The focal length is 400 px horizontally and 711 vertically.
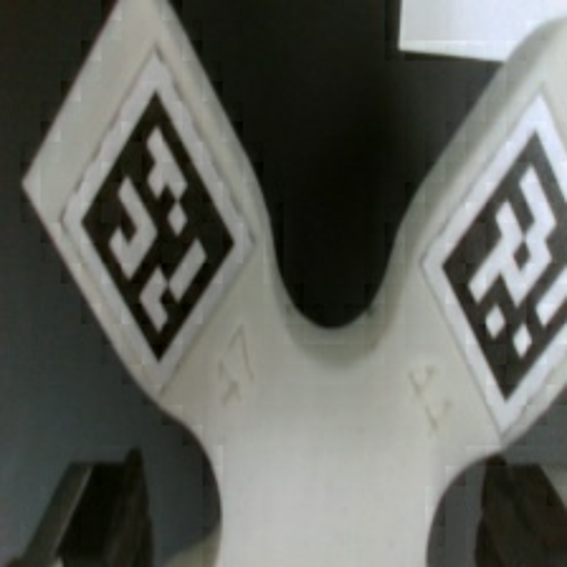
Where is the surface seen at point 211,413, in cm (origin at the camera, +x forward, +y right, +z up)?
(7.7, -1.5, -1.5)

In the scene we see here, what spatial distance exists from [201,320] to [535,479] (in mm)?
64

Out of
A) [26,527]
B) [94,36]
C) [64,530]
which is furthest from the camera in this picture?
[26,527]

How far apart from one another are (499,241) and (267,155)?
0.193ft

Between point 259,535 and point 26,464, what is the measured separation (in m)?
0.086

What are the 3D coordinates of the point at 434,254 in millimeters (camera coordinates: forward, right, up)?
(72, 26, 2)

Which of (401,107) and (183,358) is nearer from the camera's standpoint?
(183,358)

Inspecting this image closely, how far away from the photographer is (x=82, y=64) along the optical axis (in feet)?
0.348

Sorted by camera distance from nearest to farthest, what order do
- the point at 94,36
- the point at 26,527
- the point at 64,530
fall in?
the point at 64,530 < the point at 94,36 < the point at 26,527

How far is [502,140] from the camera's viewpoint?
0.230 ft

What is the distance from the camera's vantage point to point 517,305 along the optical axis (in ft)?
0.238

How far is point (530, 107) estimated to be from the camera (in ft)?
0.227

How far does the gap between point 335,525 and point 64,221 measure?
0.060m

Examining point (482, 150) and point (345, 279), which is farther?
point (345, 279)

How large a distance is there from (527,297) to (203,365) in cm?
6.0

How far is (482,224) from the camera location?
7.1cm

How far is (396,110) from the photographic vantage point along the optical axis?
10.6 cm

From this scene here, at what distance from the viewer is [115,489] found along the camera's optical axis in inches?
2.90

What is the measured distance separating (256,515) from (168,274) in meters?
0.032

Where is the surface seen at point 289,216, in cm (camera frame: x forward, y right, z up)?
(11.0, 0.1, 1.0)

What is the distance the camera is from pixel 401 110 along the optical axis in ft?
0.346

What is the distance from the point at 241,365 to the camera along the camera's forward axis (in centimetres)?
7.5

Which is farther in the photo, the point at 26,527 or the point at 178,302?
the point at 26,527
